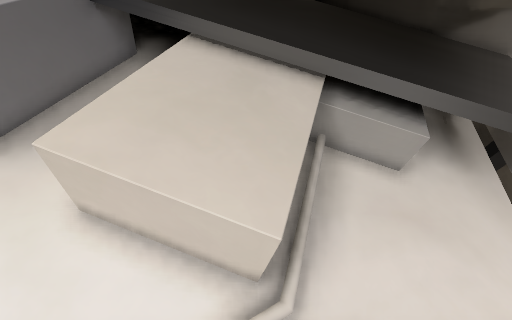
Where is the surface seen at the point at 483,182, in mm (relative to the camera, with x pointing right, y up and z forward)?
(508, -50, 551)

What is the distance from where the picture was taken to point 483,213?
48.9 cm

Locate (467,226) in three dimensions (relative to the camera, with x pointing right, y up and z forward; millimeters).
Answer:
(395, -124, 461)

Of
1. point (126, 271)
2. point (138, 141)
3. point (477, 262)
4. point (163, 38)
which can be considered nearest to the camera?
point (138, 141)

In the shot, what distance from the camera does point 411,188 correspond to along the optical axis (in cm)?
50.3

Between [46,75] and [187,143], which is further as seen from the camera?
[46,75]

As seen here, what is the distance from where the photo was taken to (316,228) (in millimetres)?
407

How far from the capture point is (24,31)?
40.4cm

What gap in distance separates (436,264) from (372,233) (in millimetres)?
106

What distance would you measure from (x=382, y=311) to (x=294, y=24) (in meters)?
0.521

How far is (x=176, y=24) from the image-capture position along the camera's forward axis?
470 millimetres

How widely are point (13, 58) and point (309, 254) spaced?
568 millimetres

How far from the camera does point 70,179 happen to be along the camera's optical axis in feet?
0.959

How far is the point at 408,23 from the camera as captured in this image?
2.028 ft

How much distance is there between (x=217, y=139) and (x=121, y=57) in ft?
1.603

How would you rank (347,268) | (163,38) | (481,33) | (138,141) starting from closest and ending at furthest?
1. (138,141)
2. (347,268)
3. (481,33)
4. (163,38)

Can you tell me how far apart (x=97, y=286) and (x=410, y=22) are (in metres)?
0.826

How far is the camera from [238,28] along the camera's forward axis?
445 millimetres

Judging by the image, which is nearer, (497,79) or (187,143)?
(187,143)

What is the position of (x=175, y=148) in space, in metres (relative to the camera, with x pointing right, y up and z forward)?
(-0.094, 0.013, 0.287)

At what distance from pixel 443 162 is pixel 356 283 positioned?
40.2 cm

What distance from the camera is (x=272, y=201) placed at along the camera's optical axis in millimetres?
260

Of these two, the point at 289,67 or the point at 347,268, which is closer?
the point at 347,268
